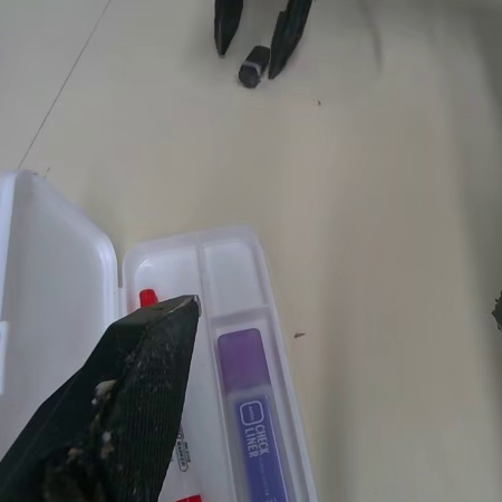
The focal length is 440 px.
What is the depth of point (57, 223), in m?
0.22
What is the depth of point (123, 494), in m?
0.06
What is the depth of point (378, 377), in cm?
25.8
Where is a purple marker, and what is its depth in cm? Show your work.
Location: (241, 351)
Opposite edges: (237, 435), (275, 427)
Size in pixels = √((275 − 237)² + (435 − 427)²) = 39 px
Actual size ≈ 2.1 cm
Distance = focal length × actual size ÷ size in pixels = 440 × 2.1 ÷ 39 = 23.7 cm
